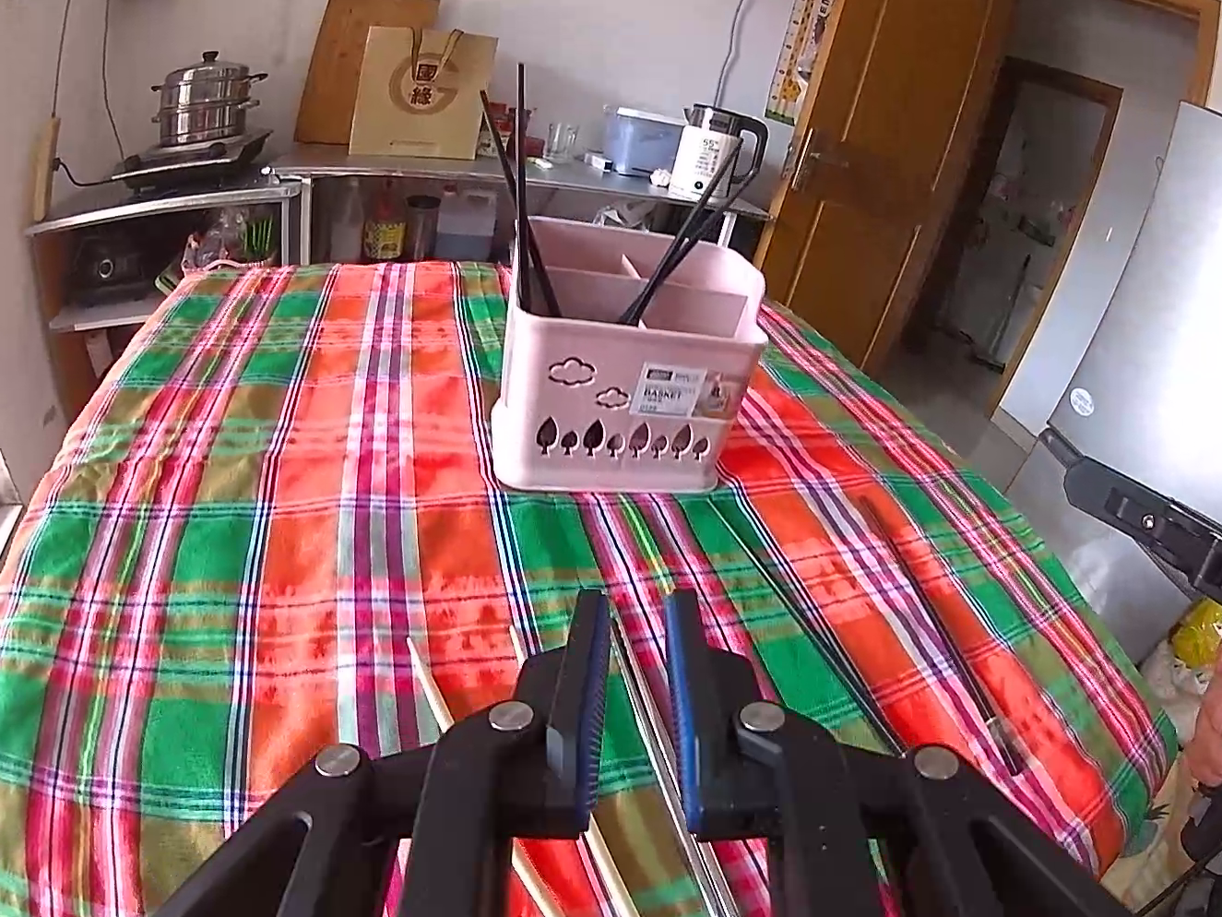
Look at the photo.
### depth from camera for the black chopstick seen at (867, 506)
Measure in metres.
0.400 metres.

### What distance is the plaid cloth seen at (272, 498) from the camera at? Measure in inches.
10.5 inches.

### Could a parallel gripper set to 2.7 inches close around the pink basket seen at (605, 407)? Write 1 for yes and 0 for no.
0

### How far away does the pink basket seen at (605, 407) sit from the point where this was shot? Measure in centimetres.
32.0 centimetres.

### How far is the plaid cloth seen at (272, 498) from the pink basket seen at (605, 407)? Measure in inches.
7.9 inches.

